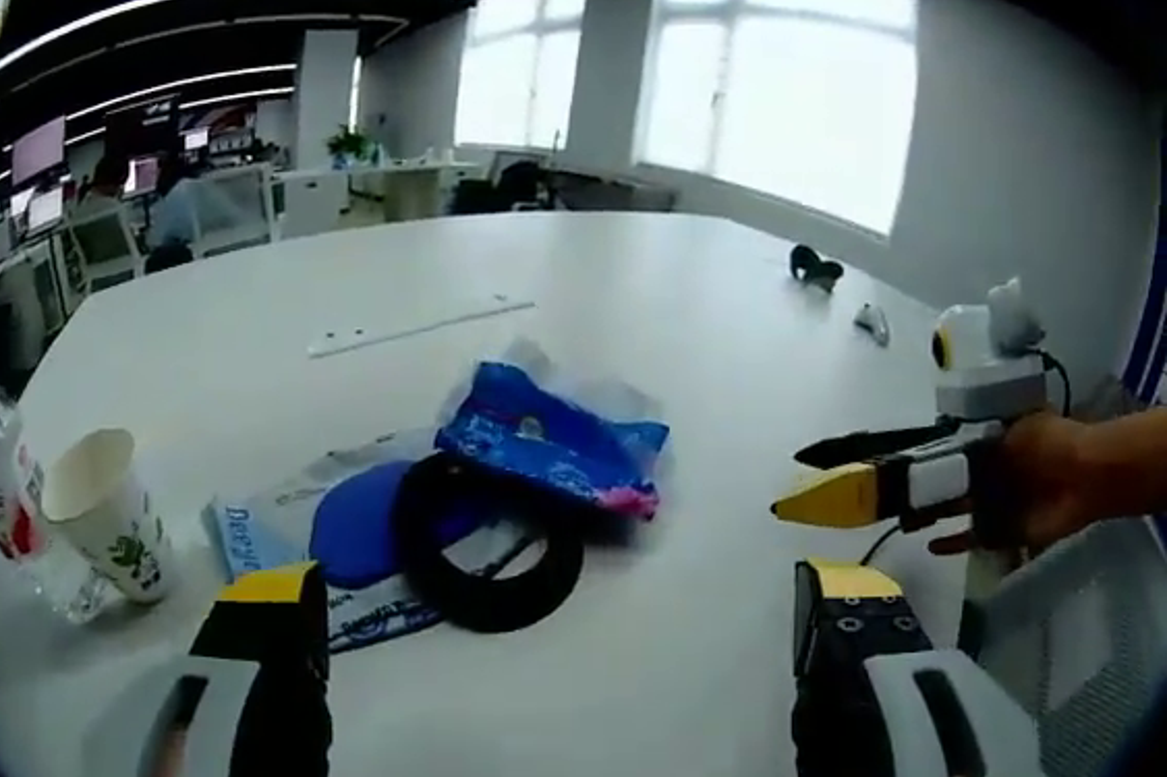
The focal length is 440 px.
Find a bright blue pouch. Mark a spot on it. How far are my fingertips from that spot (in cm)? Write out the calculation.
Where the fingertips would meet: pixel (538, 553), depth ~ 12.4 cm
Bright blue pouch: pixel (515, 427), depth ~ 27.1 cm
Forward = object depth - fingertip depth = 27.1 - 12.4 = 14.7 cm
Right of the fingertips ~ -1.7 cm
Down from the fingertips ~ -2.4 cm
Distance = sqrt(forward**2 + right**2 + down**2) = sqrt(14.7**2 + (-1.7)**2 + (-2.4)**2) = 15.0 cm
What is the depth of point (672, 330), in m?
0.542
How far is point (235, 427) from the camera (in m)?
0.289
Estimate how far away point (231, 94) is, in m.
3.690
